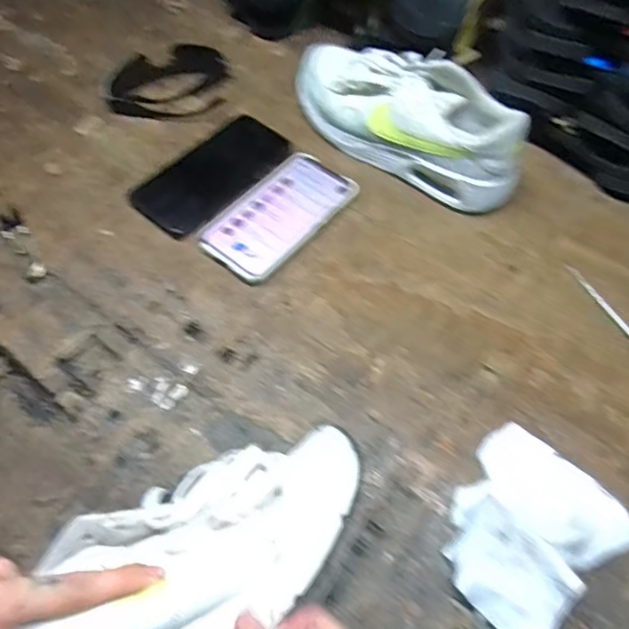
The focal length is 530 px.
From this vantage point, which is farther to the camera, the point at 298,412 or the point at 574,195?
the point at 574,195

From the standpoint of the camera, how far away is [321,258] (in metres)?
0.510

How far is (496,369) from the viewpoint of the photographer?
451 millimetres

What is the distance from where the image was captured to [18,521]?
0.377m

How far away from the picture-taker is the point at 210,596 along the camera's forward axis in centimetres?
27.2

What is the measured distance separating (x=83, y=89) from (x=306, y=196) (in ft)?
1.192

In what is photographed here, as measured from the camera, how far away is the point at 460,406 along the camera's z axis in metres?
0.432

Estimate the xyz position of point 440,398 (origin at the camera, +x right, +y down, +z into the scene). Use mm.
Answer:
(103, 69, 436)

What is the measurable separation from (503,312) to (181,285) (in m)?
0.295

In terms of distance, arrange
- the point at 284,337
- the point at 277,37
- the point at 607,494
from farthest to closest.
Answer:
the point at 277,37 > the point at 284,337 > the point at 607,494

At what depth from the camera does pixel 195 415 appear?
0.422 meters

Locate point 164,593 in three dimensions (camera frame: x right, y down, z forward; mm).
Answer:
(-78, 146, 278)

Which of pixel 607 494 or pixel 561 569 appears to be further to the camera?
pixel 607 494

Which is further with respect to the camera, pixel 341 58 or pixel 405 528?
pixel 341 58

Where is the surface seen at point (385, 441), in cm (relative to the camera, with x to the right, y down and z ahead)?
(5.5, 9.9, 41.7)

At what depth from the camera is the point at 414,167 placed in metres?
0.544

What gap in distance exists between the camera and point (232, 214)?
523 millimetres

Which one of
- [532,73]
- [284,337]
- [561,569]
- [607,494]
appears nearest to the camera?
[561,569]

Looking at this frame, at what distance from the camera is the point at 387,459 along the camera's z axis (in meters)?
0.408

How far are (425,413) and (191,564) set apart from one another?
0.217m

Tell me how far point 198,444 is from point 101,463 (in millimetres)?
72

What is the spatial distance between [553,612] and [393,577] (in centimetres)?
10.3

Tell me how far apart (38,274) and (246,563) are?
13.15 inches
